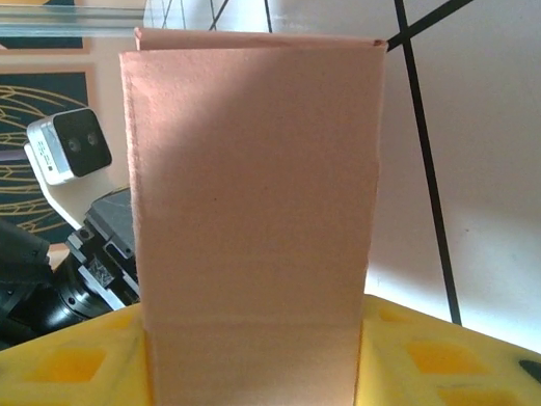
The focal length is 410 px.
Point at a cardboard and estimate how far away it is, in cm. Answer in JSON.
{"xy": [254, 139], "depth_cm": 6.7}
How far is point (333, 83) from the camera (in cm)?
6.4
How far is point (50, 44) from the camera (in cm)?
74.2
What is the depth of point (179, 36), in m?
0.065
